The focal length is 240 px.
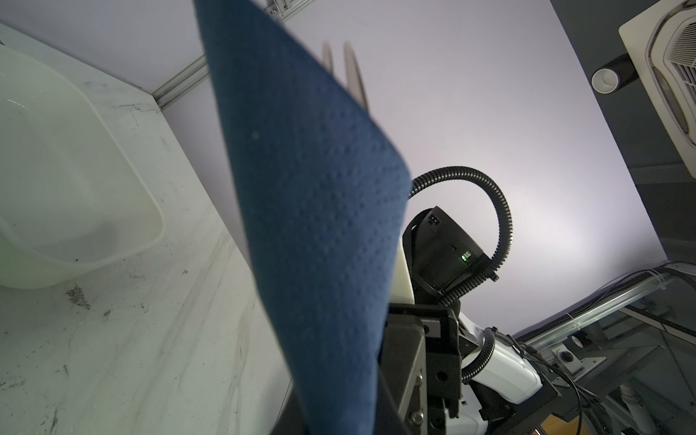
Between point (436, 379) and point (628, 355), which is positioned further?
point (628, 355)

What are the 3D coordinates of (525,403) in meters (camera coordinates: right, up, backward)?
(0.239, -0.230, -0.318)

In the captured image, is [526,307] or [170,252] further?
[526,307]

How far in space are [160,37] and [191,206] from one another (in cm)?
34.4

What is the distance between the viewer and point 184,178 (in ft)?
1.827

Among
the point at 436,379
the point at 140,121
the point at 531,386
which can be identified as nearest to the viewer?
the point at 436,379

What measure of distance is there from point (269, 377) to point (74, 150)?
46.9 cm

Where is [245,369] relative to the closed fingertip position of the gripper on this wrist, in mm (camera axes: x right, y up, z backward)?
(-171, -208, -344)

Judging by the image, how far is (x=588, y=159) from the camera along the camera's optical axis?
61.3 centimetres

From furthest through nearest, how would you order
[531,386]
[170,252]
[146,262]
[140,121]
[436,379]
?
1. [140,121]
2. [170,252]
3. [146,262]
4. [531,386]
5. [436,379]

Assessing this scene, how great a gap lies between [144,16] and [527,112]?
2.841 feet

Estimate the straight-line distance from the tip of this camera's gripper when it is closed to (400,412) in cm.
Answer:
3.6

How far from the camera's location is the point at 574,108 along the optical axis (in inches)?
23.76

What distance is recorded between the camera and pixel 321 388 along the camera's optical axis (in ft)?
0.189

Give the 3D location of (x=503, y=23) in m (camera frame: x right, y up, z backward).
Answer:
(0.394, 0.435, -0.596)

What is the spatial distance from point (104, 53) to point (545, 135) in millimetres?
998

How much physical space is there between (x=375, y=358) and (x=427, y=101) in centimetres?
67.7

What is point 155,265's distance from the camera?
0.379 metres

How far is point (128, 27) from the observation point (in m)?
0.471

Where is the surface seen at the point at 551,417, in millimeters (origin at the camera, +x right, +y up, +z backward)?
(272, -247, -318)

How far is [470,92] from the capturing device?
2.030 feet

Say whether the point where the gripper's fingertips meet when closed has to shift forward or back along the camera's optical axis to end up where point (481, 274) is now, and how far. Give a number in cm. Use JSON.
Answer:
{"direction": "forward", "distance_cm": 11.0}

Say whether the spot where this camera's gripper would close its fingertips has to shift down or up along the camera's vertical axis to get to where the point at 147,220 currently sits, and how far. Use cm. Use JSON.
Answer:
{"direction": "up", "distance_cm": 4.3}

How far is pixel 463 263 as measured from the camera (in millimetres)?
206

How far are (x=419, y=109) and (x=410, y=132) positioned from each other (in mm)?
57

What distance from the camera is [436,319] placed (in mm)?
158

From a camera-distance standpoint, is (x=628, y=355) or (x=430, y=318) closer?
(x=430, y=318)
